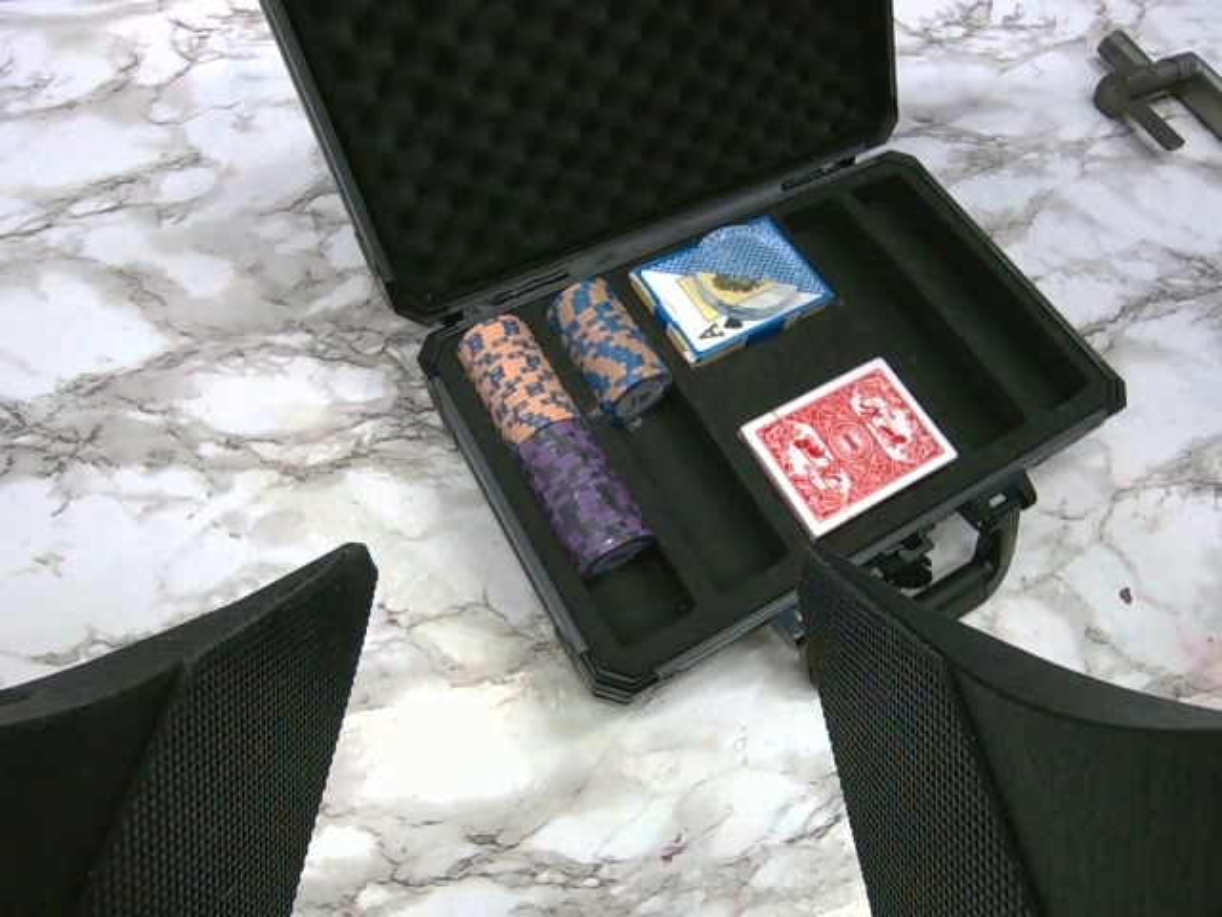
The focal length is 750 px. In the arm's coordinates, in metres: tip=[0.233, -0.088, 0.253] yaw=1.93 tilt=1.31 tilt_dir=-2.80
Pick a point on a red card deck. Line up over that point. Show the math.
Red card deck: pixel (854, 440)
Spot straight below the gripper: (562, 714)
Gap right in the image ≈ 0.139 m
Gap up in the image ≈ 0.124 m
Image right, in the arm's axes = (cos(yaw), sin(yaw)) = (cos(1.93), sin(1.93)) = (-0.352, 0.936)
Image up, in the arm's axes = (-sin(yaw), cos(yaw)) = (-0.936, -0.352)
Move = gap right × image right + gap up × image up = 0.139 × (-0.352, 0.936) + 0.124 × (-0.936, -0.352) = (-0.165, 0.086) m
Goal = tip + move = (0.233, -0.088) + (-0.165, 0.086) = (0.068, -0.002) m
Distance to move = √((-0.165)² + 0.086²) = 0.186 m
Lined up before the move (within 0.02 m)? 0.186 ≥ 0.02, so no
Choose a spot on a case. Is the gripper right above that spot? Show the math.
Case: pixel (520, 151)
Spot straight below the gripper: (562, 714)
Gap right in the image ≈ -0.033 m
Gap up in the image ≈ 0.271 m
Image right, in the arm's axes = (cos(yaw), sin(yaw)) = (cos(1.93), sin(1.93)) = (-0.352, 0.936)
Image up, in the arm's axes = (-sin(yaw), cos(yaw)) = (-0.936, -0.352)
Move = gap right × image right + gap up × image up = -0.033 × (-0.352, 0.936) + 0.271 × (-0.936, -0.352) = (-0.242, -0.126) m
Goal = tip + move = (0.233, -0.088) + (-0.242, -0.126) = (-0.009, -0.214) m
Distance to move = √((-0.242)² + (-0.126)²) = 0.273 m
Lined up (within 0.02 m)? 0.273 ≥ 0.02, so no
